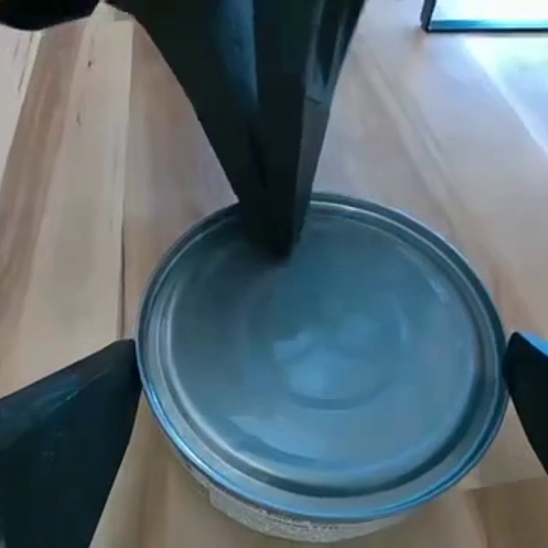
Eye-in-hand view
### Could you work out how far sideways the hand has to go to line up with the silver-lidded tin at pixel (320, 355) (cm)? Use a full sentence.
With respect to the gripper tips, the lateral displacement of the silver-lidded tin at pixel (320, 355) is 0.2 cm left.

